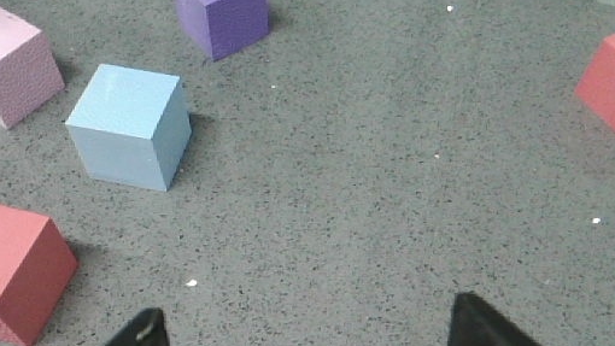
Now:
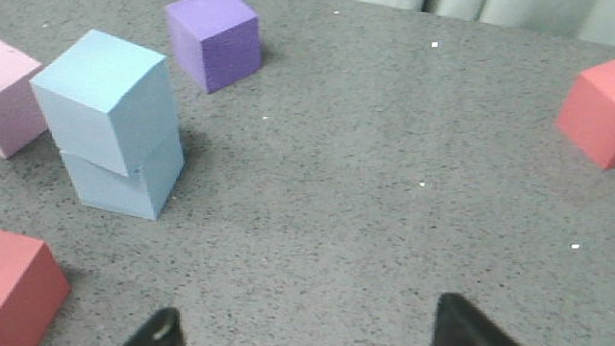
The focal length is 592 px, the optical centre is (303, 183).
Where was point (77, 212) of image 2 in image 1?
[83, 185]
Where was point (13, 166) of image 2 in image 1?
[16, 137]
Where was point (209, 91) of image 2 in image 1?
[215, 58]
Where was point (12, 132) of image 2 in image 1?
[13, 101]
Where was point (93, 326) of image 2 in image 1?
[102, 302]
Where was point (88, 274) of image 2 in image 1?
[96, 249]
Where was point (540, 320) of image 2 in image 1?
[559, 296]
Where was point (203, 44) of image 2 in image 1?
[208, 8]
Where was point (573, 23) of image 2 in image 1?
out of view
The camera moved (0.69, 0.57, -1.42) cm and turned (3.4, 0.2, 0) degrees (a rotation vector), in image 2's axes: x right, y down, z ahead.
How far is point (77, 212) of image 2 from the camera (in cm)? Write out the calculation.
In image 1: (83, 185)
Lens distortion: small
Without the rotation = (83, 185) rotated by (-3.4, -0.2, 0) degrees = (80, 220)
Shift in y = 220 − 212 = 8 px, too small to triangulate
Depth ≈ 45.2 cm
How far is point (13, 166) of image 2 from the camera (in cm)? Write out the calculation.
In image 1: (16, 137)
Lens distortion: small
Without the rotation = (16, 137) rotated by (-3.4, -0.2, 0) degrees = (14, 172)
Shift in y = 172 − 166 = 6 px, too small to triangulate
Depth ≈ 47.8 cm
